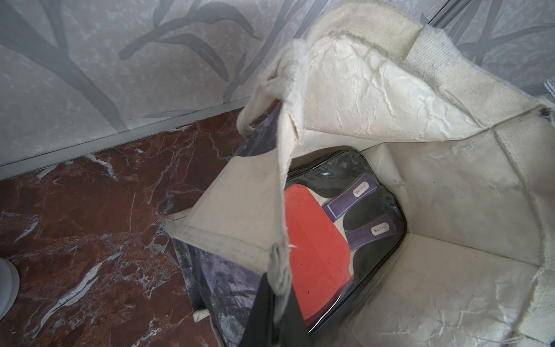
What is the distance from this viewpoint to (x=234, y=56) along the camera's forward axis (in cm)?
34.7

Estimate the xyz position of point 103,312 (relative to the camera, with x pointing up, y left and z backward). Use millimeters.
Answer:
(-183, 245, -275)

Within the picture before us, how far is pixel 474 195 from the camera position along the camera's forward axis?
0.219 m

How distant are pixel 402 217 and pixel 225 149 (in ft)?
1.085

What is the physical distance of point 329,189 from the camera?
304mm

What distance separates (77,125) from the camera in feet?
1.027

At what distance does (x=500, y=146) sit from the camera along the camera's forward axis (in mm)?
180

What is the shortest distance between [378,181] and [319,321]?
0.218 meters

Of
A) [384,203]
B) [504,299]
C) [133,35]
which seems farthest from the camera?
[384,203]

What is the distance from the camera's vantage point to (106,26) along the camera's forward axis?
8.83 inches

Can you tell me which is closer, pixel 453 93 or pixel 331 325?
pixel 453 93

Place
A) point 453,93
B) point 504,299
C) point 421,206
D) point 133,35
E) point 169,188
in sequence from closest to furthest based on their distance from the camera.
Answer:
point 453,93
point 504,299
point 133,35
point 421,206
point 169,188

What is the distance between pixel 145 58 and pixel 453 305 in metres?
0.477

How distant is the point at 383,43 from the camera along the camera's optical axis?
161 millimetres

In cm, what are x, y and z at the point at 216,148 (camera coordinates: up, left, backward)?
(4.6, 11.9, -38.4)

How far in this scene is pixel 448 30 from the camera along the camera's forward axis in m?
0.551

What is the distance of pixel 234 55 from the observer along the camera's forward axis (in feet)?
1.134

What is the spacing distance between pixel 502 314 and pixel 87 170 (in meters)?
0.558

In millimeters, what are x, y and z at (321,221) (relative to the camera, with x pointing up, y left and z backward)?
(-64, -62, -280)

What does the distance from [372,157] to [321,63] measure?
0.207 m

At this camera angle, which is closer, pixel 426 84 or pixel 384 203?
pixel 426 84

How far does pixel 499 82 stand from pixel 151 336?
18.67 inches

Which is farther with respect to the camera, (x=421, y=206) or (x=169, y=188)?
(x=169, y=188)
